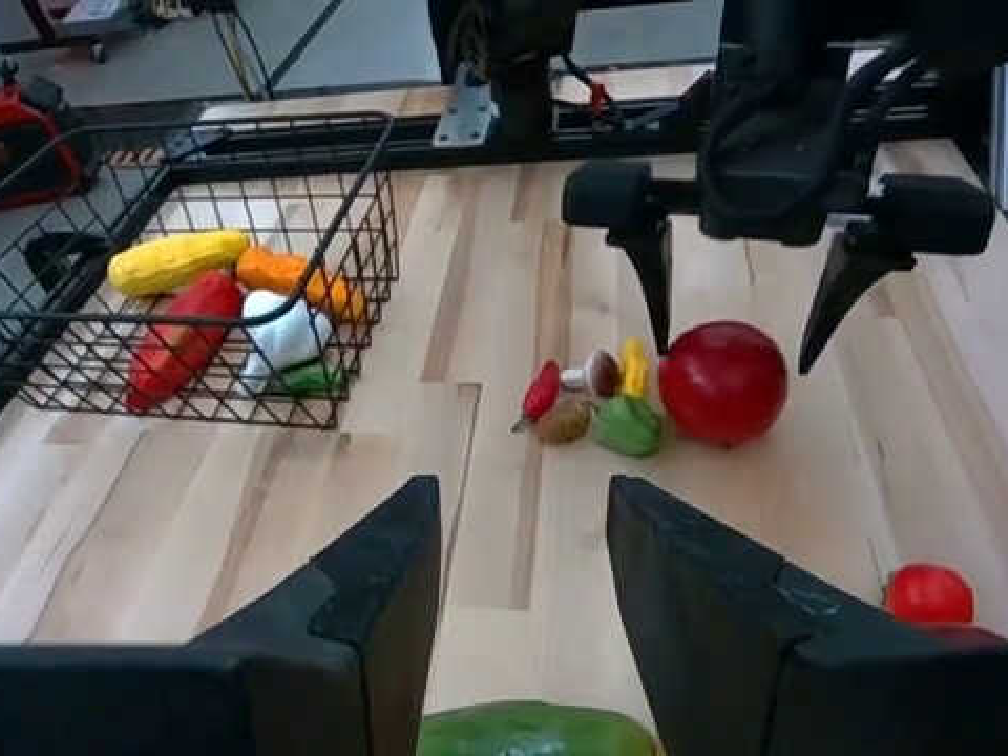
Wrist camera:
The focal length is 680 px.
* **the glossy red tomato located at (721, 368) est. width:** 6.6cm
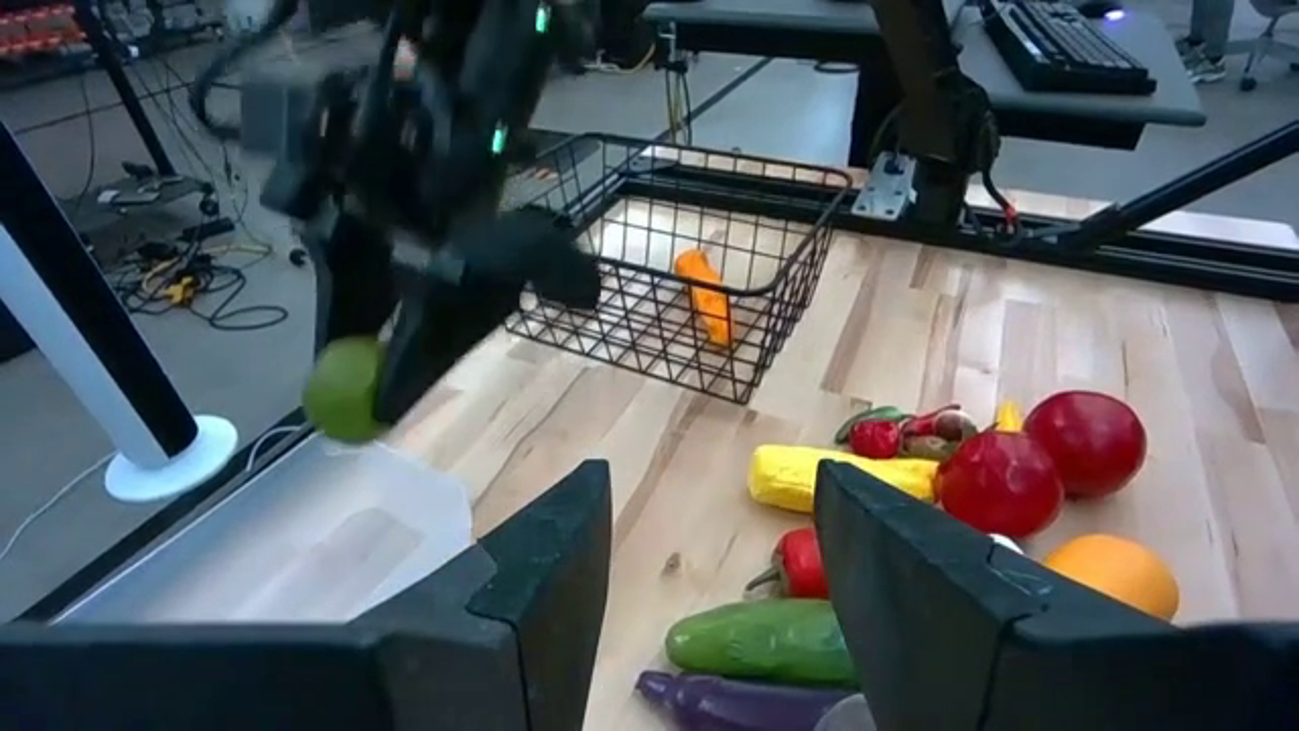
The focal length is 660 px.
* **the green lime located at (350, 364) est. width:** 3.2cm
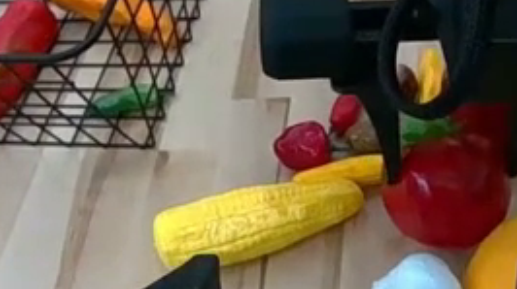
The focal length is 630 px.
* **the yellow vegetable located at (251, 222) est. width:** 3.8cm
